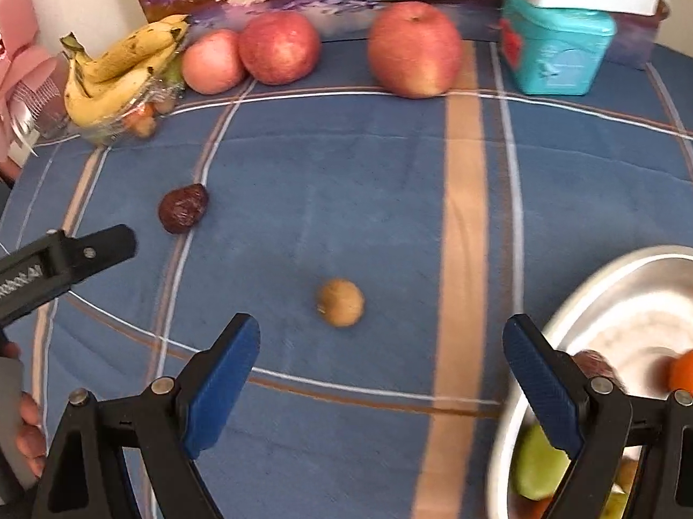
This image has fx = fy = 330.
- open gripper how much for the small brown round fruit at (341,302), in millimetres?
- Around 27 millimetres
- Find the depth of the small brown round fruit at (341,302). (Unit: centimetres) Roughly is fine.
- Around 17 centimetres
